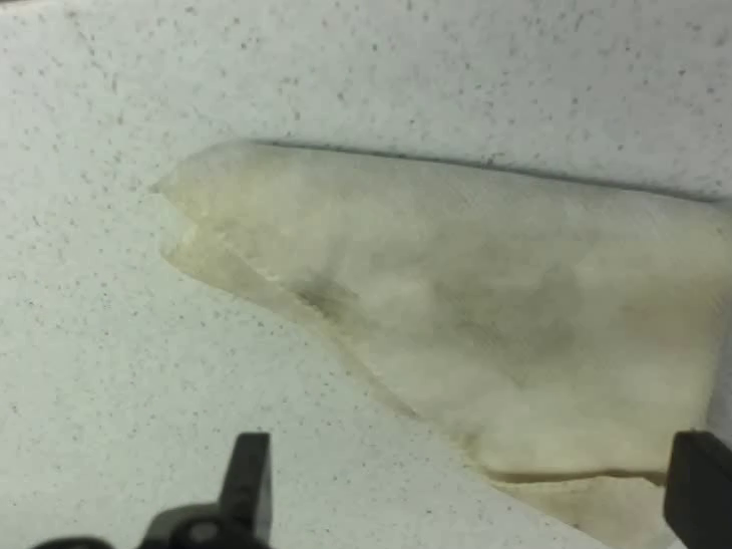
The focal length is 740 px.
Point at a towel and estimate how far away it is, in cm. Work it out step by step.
Location: (500, 301)
Edges: (178, 233), (713, 387)
Apparent size = √((713 - 178)² + (387 - 233)²) = 557 px
Physical size ≈ 22.1 cm
Depth = focal length · physical size / apparent size = 740 · 22.1 / 557 = 29.4 cm
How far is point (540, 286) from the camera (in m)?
0.280
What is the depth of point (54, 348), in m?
0.351
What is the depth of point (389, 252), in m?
0.276
